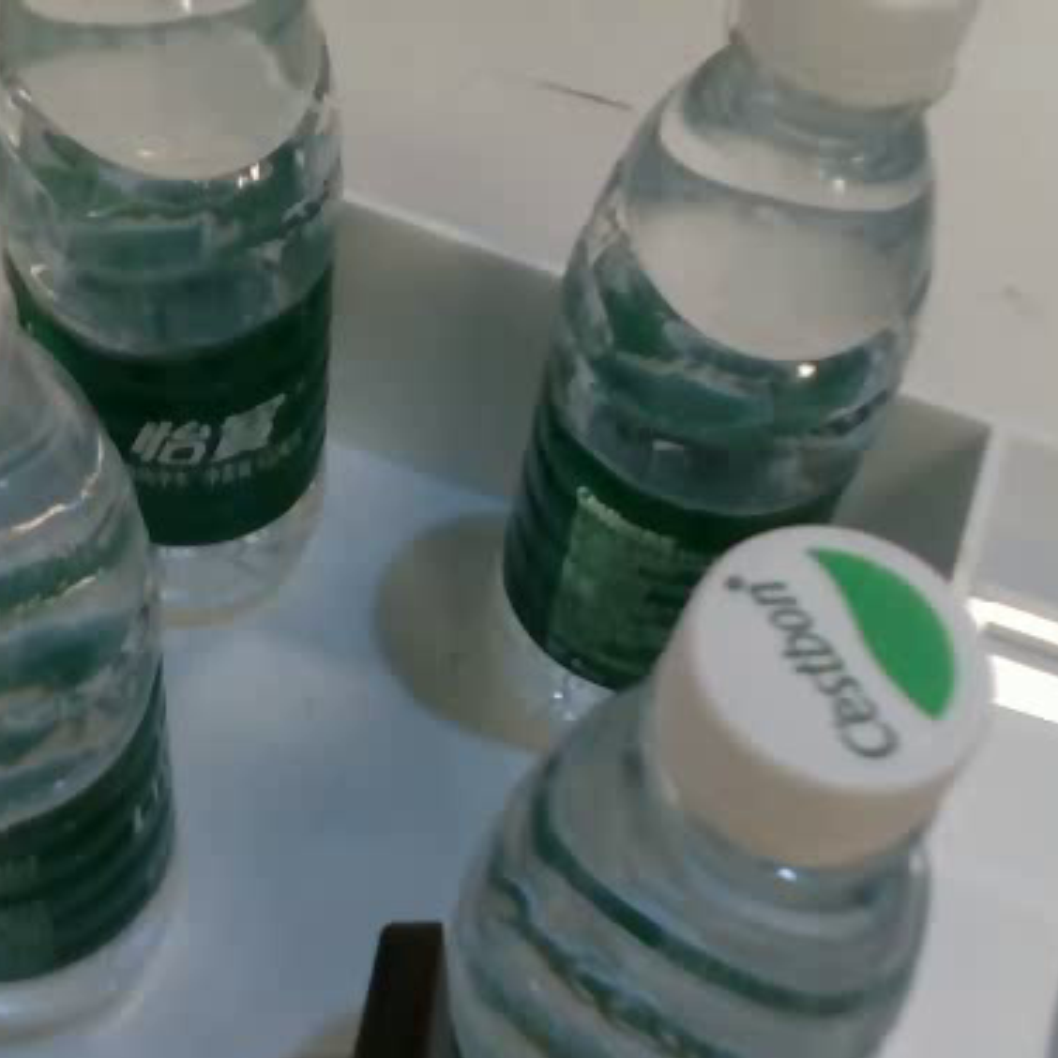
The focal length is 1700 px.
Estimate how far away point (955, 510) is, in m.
0.329
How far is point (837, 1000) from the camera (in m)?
0.195
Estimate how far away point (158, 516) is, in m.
0.337
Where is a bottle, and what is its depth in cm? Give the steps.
Position in the image: (693, 907)
Edges: (531, 775), (917, 945)
Span in the image = sqrt((917 - 531)**2 + (945 - 775)**2) = 422 px
Actual span ~ 5.0 cm
Depth = focal length * actual span / span in the image = 1700 * 5.0 / 422 = 20.1 cm
